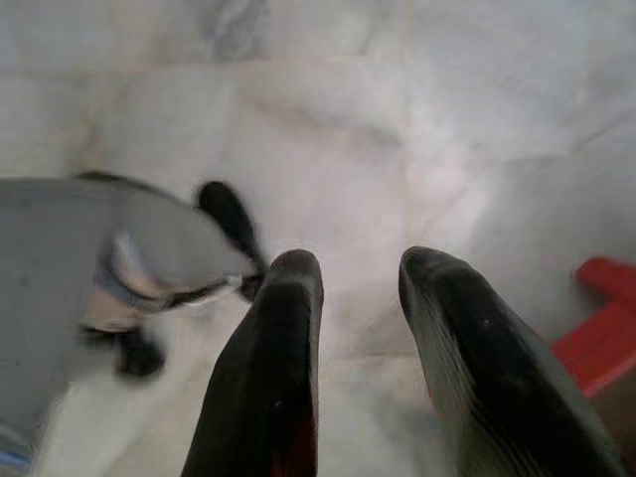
How far do you reckon point (383, 440) is from point (94, 87)?
1) 71.4 centimeters
2) 44.6 centimeters
1) 71.4 centimeters

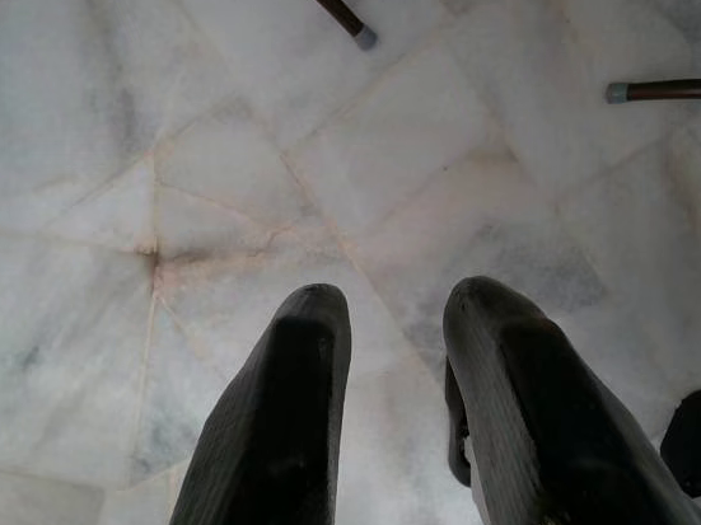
How far do you reckon point (641, 389) is from point (291, 237)?
1) 28.9 centimeters
2) 49.4 centimeters
2) 49.4 centimeters

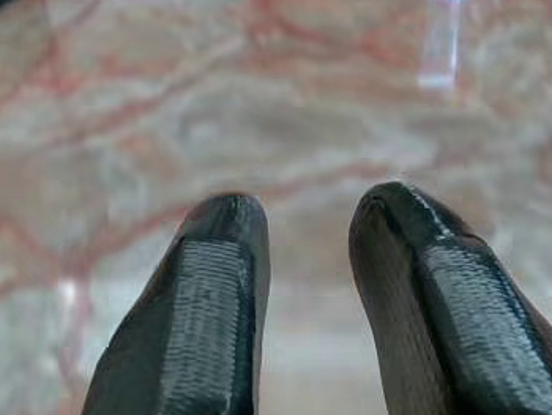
How far do you reckon point (177, 127) is from point (216, 98)?
1) 5.9 centimeters
2) 10.3 centimeters
3) 3.4 centimeters
1) 5.9 centimeters

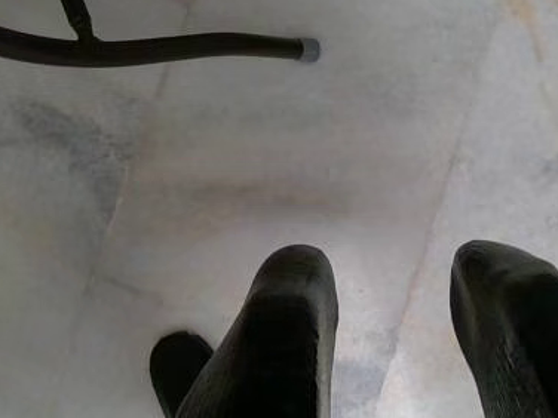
How far do you reckon point (417, 274) is from point (318, 89)?
1) 14.8 centimeters
2) 23.4 centimeters
2) 23.4 centimeters

